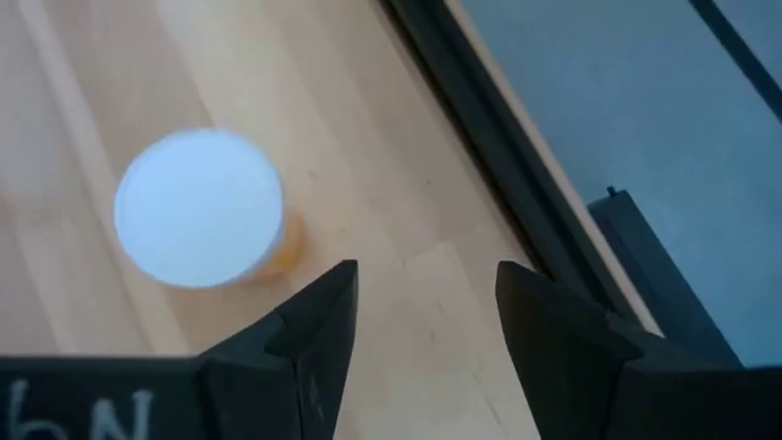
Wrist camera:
1. gripper aperture needed for the white cap, in inches? Round it.
2 inches
2. What's the camera depth reading for the white cap?
A: 4 inches B: 7 inches
A
